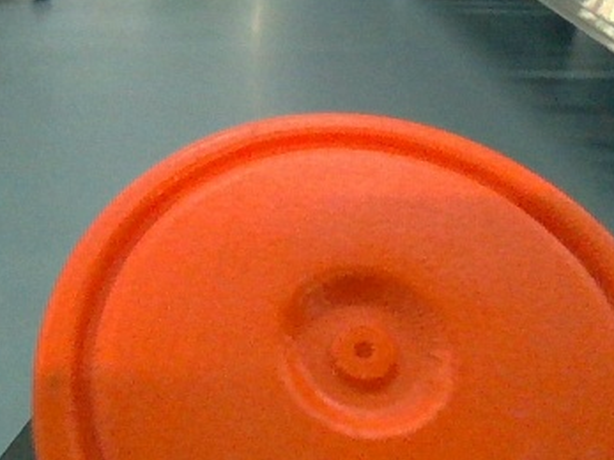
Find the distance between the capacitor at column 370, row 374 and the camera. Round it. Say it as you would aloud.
Seven centimetres.
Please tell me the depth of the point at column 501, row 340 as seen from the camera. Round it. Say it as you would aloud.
Seven centimetres.
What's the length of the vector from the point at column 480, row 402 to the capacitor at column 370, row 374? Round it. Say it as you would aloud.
One centimetre.
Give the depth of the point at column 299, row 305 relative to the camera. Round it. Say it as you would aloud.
Seven centimetres.
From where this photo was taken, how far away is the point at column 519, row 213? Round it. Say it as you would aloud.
Seven centimetres.
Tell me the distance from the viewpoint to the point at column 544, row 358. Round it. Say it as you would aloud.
Seven centimetres.
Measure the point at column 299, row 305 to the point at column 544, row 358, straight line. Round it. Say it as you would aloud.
Two centimetres.
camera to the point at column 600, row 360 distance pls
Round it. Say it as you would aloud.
Seven centimetres.
